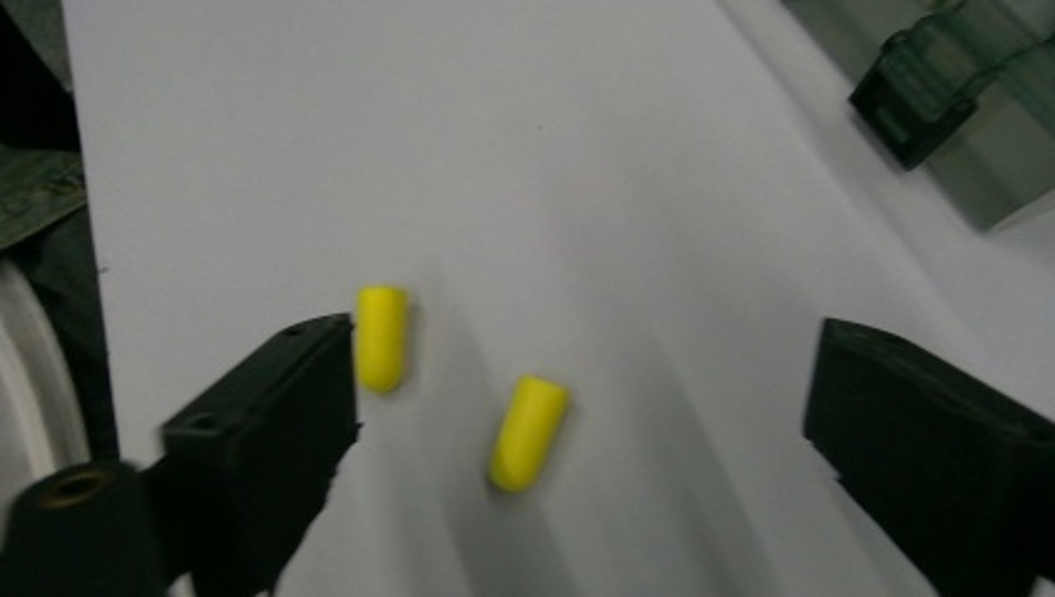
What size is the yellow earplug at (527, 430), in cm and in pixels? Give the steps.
Physical size ≈ 2.5 cm
Edges: (505, 487), (548, 381)
Apparent size = √((548 − 505)² + (487 − 381)²) = 114 px
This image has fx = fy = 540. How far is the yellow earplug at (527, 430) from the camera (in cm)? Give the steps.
Distance from the camera = focal length × physical size / apparent size = 540 × 2.5 / 114 = 11.8 cm
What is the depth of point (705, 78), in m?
0.17
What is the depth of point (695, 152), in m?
0.16
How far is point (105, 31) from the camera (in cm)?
18.5
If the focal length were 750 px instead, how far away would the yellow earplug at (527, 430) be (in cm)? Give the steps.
Distance from the camera = focal length × physical size / apparent size = 750 × 2.5 / 114 = 16.4 cm
